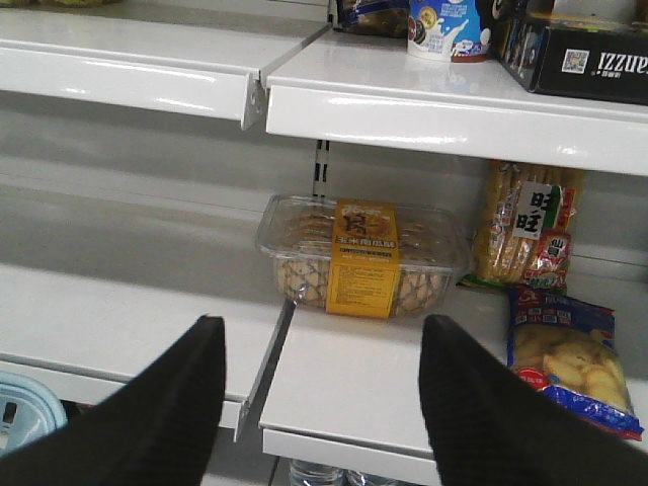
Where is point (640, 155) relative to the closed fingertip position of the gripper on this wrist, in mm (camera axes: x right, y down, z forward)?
(176, -71, 160)

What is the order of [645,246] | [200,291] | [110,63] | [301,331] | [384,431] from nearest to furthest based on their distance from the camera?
[110,63] < [384,431] < [301,331] < [200,291] < [645,246]

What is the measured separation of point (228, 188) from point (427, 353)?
0.687 metres

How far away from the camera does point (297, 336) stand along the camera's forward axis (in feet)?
1.811

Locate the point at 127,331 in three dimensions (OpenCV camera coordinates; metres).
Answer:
(-0.214, 0.113, 0.542)

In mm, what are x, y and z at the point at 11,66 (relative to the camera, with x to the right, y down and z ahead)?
(-213, -110, 340)

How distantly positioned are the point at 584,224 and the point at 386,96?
52.8 centimetres

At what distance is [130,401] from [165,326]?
50.3 centimetres

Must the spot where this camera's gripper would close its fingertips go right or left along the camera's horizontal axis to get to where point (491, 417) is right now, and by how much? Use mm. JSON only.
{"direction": "right", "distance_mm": 25}

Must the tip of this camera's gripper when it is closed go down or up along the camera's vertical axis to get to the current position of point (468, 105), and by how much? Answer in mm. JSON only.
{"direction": "up", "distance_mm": 101}

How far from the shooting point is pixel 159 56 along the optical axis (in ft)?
1.117

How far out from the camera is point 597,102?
0.300 m

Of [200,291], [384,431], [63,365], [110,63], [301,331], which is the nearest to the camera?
[110,63]

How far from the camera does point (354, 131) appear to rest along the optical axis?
0.299 metres

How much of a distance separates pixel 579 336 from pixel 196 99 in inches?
17.71

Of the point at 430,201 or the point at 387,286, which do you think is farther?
the point at 430,201

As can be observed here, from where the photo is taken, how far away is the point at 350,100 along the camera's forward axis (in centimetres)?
29.6

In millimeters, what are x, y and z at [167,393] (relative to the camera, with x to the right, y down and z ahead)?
(-26, 27, 81)

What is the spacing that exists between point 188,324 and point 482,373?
1.677ft

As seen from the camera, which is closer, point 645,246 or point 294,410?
point 294,410

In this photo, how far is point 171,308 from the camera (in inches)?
22.92

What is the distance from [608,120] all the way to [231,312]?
17.13 inches

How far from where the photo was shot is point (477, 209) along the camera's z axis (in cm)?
70.6

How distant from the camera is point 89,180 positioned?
804mm

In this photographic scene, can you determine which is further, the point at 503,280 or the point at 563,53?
the point at 503,280

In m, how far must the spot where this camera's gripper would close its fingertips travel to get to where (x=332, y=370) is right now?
0.407

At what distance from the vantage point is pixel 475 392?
0.085 m
